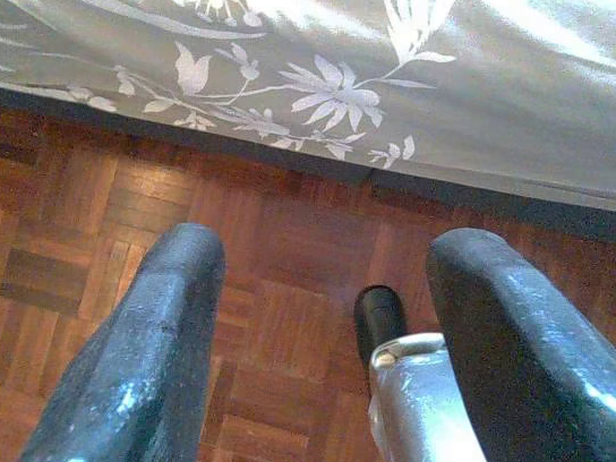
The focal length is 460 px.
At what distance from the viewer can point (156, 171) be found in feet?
2.279

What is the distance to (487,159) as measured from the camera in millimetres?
393

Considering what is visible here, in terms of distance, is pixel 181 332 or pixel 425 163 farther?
pixel 425 163

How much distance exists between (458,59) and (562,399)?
10.96 inches

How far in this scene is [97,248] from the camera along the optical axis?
0.688m

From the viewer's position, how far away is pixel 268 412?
2.222 feet

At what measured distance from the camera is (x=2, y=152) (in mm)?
698

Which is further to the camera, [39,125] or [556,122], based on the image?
[39,125]

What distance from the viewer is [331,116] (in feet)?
1.282

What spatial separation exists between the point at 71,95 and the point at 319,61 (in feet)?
0.965

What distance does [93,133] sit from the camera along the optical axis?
69.7cm

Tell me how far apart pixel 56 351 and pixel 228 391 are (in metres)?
0.268

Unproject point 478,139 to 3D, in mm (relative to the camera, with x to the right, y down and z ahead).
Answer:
(135, -73, 369)

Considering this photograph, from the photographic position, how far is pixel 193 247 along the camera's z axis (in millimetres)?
87

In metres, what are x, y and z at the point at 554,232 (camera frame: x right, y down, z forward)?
(0.359, 0.002, 0.680)

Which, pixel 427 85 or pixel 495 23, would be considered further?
pixel 427 85
